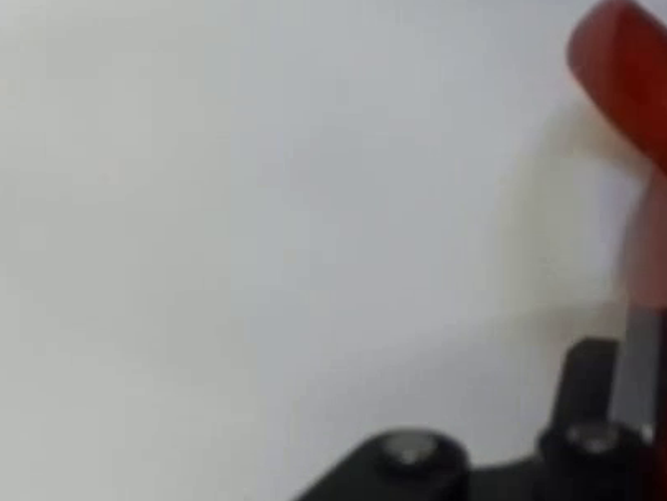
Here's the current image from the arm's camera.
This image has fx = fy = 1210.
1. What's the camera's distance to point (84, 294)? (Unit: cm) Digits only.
23.3
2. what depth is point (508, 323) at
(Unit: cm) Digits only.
23.1
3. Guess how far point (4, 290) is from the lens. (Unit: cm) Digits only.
23.4
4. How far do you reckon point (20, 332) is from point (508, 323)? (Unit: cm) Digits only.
9.3
